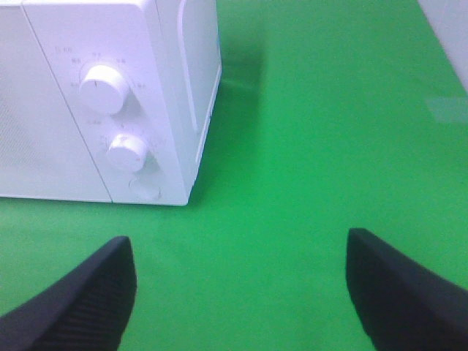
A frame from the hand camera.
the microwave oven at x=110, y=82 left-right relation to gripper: left
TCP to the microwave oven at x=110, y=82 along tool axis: 7.7 in
